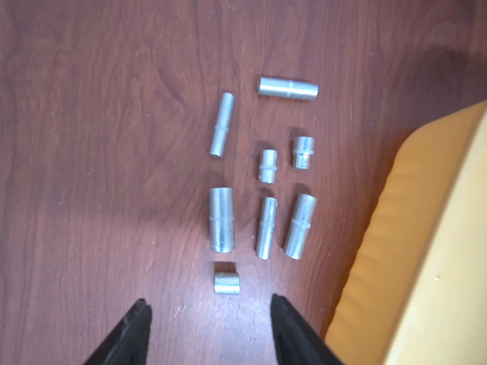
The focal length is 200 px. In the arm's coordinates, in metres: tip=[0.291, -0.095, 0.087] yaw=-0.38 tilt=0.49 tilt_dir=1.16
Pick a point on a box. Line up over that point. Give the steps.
Box: pixel (433, 243)
Going straight down, the gripper lands at: (212, 251)
Error right in the picture ≈ 0.121 m
Error up in the picture ≈ 0.021 m
Picture right, in the arm's axes = (cos(yaw), sin(yaw)) = (cos(-0.38), sin(-0.38)) = (0.929, -0.371)
Picture up, in the arm's axes = (-sin(yaw), cos(yaw)) = (0.371, 0.929)
Move = error right * picture right + error up * picture up = 0.121 * (0.929, -0.371) + 0.021 * (0.371, 0.929) = (0.120, -0.025) m
New position = tip + move = (0.291, -0.095) + (0.120, -0.025) = (0.411, -0.120) m
Distance to move = sqrt(0.120^2 + (-0.025)^2) = 0.123 m
Lined up to begin with (within 0.02 m)? 0.123 >= 0.02, so no
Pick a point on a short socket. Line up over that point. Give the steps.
Short socket: pixel (226, 283)
Going straight down, the gripper lands at: (212, 251)
Error right in the picture ≈ 0.011 m
Error up in the picture ≈ -0.019 m
Picture right, in the arm's axes = (cos(yaw), sin(yaw)) = (cos(-0.38), sin(-0.38)) = (0.929, -0.371)
Picture up, in the arm's axes = (-sin(yaw), cos(yaw)) = (0.371, 0.929)
Move = error right * picture right + error up * picture up = 0.011 * (0.929, -0.371) + (-0.019) * (0.371, 0.929) = (0.003, -0.022) m
New position = tip + move = (0.291, -0.095) + (0.003, -0.022) = (0.294, -0.117) m
Distance to move = sqrt(0.003^2 + (-0.022)^2) = 0.022 m
Lined up to begin with (within 0.02 m)? 0.022 >= 0.02, so no
